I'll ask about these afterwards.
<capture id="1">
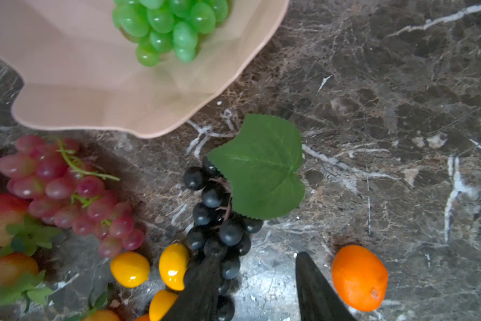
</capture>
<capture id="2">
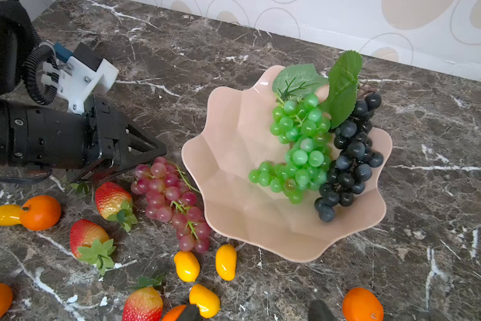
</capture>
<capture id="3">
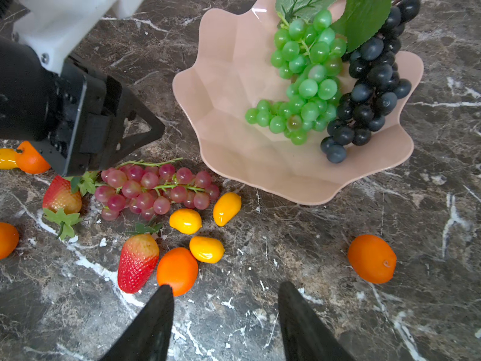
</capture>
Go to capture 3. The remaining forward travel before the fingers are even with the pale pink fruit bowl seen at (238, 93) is 22.8 cm.
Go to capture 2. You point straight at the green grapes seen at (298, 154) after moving 5.4 cm right and 0.4 cm up.
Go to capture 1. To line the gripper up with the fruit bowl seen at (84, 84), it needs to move 14.4 cm left.
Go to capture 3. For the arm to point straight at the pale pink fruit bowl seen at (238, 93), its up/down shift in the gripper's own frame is 6.1 cm up.
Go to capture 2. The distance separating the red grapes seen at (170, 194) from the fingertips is 21.8 cm.
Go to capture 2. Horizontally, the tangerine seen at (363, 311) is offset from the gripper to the right.
